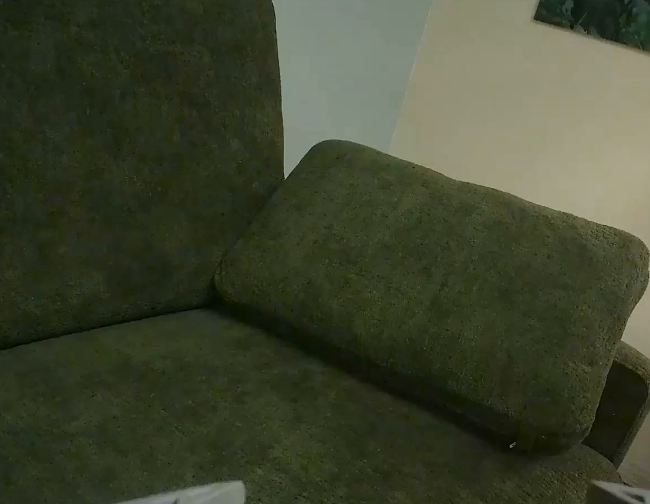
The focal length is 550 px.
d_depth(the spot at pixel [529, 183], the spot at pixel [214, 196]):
33.0 in
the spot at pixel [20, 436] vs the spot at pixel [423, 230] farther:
the spot at pixel [423, 230]
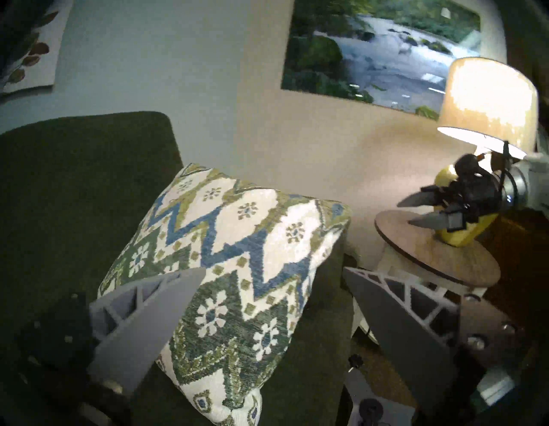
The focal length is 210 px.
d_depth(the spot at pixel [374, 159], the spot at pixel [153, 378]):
39.1 in
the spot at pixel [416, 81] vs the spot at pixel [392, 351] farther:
the spot at pixel [416, 81]
